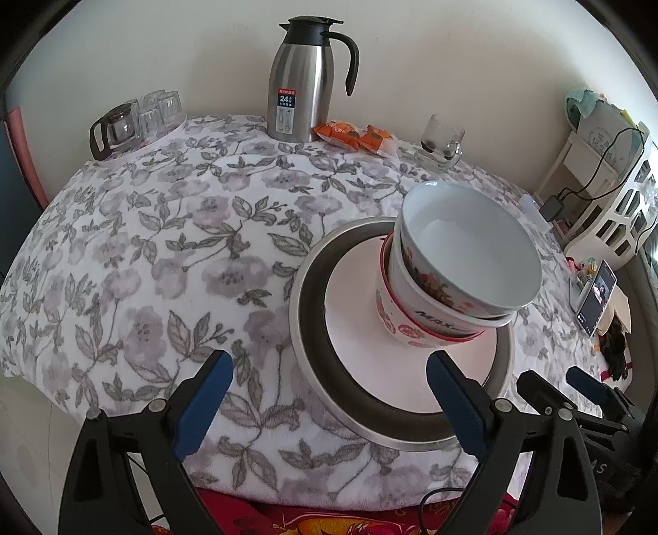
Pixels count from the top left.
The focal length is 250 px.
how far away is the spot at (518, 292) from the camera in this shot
It's about 13.8 cm away.

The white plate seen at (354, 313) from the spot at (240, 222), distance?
I get 20.6 cm.

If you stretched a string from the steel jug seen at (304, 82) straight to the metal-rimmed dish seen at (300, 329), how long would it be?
Approximately 43.2 cm.

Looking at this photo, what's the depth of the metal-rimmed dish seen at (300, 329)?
19.0 cm or so.

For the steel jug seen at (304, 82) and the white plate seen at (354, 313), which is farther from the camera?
The steel jug is the more distant one.

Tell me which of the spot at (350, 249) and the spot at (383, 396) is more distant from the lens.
the spot at (350, 249)

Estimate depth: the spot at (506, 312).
The depth is 12.0 cm.

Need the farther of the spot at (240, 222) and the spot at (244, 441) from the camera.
I think the spot at (240, 222).

